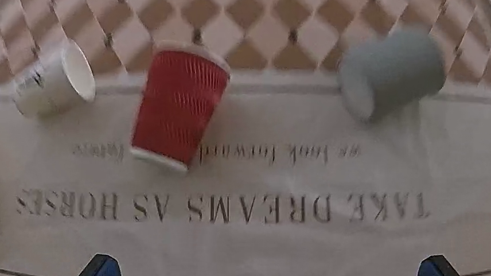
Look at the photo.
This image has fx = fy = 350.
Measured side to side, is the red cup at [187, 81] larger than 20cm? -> No.
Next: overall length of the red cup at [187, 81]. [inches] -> It's 4.6in long.
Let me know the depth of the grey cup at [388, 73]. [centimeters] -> Approximately 33.2cm.
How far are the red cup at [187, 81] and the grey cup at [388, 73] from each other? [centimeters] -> ~19.6cm
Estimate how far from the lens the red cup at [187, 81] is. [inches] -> Depth: 12.6in.
